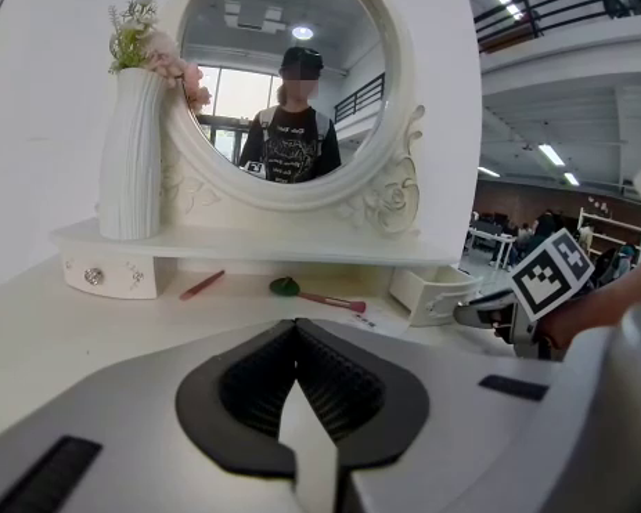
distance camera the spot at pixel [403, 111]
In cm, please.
37.4 cm.
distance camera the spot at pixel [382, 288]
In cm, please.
39.8 cm.
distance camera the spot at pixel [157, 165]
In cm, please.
22.1 cm.
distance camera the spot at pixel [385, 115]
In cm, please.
37.8 cm.
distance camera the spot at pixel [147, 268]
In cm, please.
23.7 cm.
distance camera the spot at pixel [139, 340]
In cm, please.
18.7 cm.
